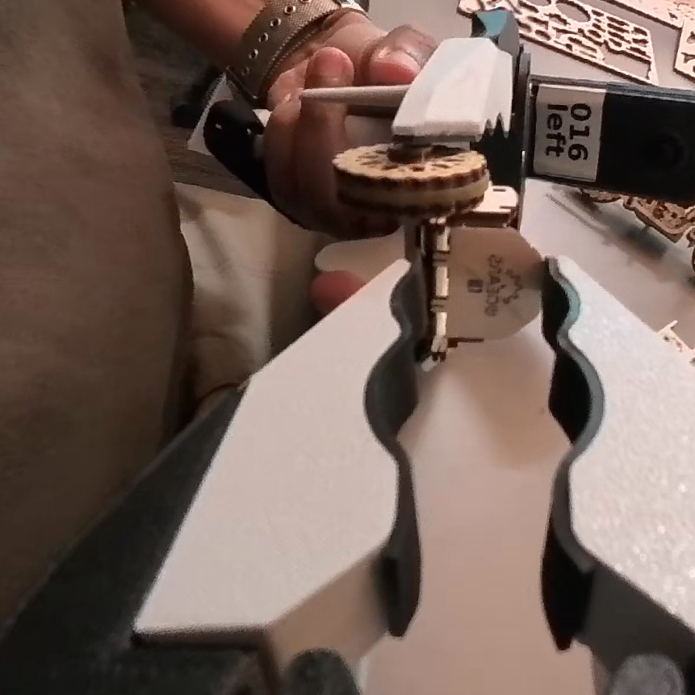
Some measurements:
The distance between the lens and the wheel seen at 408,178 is 13 centimetres.
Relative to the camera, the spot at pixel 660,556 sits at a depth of 7 centimetres.
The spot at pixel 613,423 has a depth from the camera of 8 centimetres.
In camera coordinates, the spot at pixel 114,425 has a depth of 23 centimetres.
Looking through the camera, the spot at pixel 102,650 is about 7 centimetres away.
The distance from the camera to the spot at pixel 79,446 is 21 centimetres.
